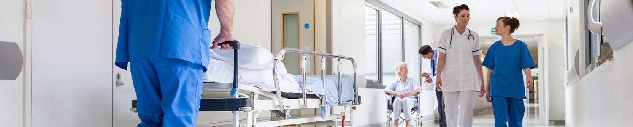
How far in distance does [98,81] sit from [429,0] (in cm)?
589

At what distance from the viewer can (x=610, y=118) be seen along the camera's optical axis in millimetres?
1773

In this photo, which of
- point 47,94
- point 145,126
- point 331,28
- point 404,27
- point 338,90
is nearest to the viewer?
point 145,126

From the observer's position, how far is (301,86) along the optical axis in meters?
3.57

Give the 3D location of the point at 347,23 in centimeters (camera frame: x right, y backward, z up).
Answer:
(38, -648, 48)

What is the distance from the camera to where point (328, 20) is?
5887mm

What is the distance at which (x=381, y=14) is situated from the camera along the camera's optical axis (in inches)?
310

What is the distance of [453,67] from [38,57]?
124 inches

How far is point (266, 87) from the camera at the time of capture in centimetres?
318

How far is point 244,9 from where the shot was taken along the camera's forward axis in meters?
4.85

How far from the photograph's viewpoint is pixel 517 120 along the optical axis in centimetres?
470

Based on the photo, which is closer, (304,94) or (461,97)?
(304,94)

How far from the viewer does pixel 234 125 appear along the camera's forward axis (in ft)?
9.19

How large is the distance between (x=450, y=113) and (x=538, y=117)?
778 centimetres

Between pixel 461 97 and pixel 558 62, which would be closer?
pixel 461 97

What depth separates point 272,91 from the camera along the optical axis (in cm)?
324

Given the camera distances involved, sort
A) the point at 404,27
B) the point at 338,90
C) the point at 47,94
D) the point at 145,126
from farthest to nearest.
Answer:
the point at 404,27 > the point at 338,90 > the point at 47,94 > the point at 145,126

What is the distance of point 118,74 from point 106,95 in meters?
0.17

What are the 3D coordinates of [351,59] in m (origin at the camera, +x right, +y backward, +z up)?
(0.28, -4.31, 0.03)

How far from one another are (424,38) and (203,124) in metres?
7.73

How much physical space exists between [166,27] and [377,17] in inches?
231

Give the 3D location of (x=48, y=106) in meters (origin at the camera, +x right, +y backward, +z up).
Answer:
(-1.48, -2.96, -0.24)

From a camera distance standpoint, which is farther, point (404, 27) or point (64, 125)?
point (404, 27)
